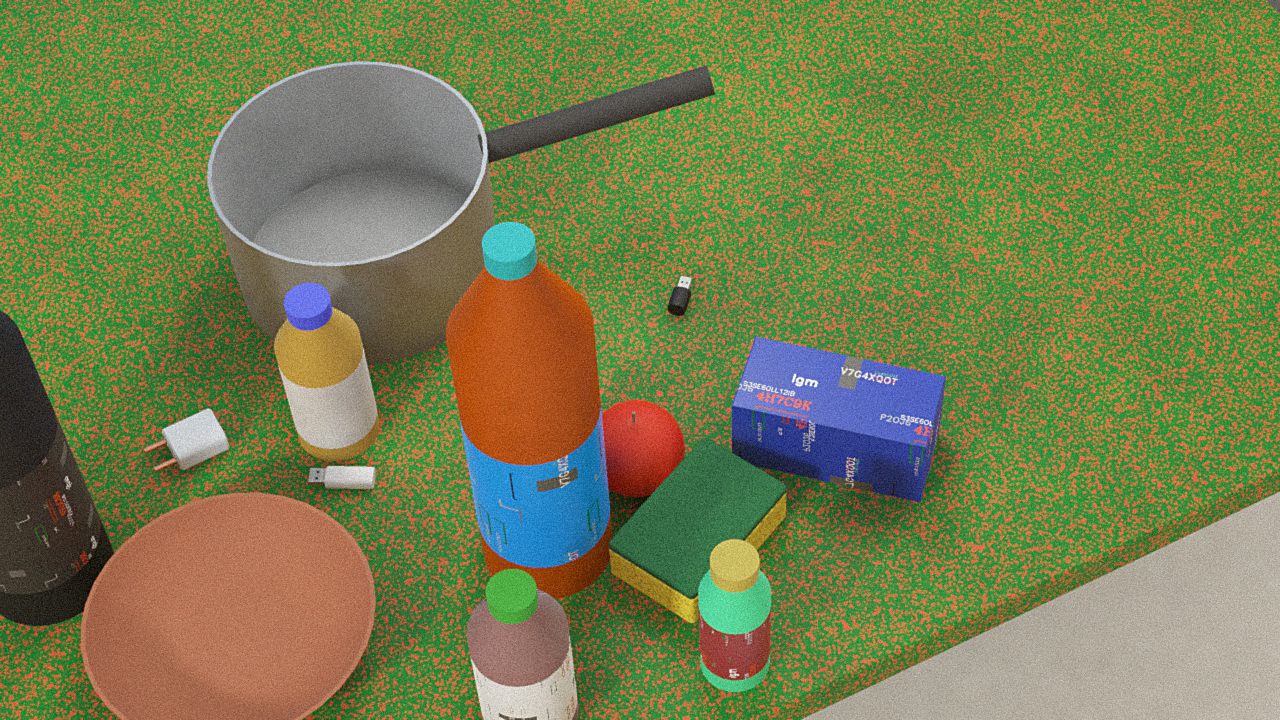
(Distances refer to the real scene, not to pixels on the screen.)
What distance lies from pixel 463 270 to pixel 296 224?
0.177 metres

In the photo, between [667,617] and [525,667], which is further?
[667,617]

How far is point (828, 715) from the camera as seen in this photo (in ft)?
7.887

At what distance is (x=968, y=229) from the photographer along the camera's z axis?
159.7 centimetres

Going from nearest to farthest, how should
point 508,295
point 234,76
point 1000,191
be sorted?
1. point 508,295
2. point 1000,191
3. point 234,76

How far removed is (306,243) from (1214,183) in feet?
2.277

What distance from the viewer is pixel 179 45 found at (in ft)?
5.756

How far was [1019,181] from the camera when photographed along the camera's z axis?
1625 mm

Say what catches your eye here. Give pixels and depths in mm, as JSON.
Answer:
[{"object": "bottle", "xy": [325, 376], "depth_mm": 1411}, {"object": "USB stick", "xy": [343, 477], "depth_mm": 1466}]

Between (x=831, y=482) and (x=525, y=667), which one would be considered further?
(x=831, y=482)

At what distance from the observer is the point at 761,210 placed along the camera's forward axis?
1617mm

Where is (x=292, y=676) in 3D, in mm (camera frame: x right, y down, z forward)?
(-226, 206, 1376)

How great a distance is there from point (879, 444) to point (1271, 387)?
0.992 feet

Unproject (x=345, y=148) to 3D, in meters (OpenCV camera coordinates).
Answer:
(-0.227, -0.163, 1.631)

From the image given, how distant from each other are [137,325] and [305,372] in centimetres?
22.3

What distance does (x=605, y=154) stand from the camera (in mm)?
1659

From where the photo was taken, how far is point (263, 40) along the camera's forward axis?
1754mm

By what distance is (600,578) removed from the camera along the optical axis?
141.8cm
